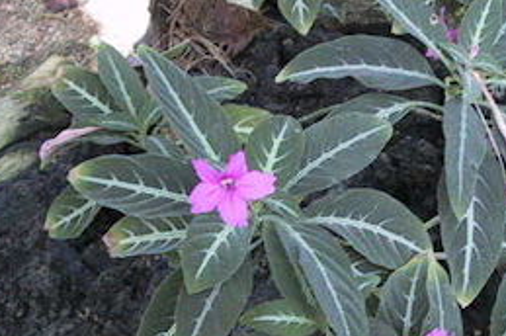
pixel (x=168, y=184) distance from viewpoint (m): 0.71
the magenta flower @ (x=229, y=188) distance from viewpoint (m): 0.68
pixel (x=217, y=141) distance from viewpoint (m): 0.71
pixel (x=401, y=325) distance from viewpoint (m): 0.75
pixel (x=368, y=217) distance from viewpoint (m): 0.74
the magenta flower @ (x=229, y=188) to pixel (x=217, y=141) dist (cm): 4
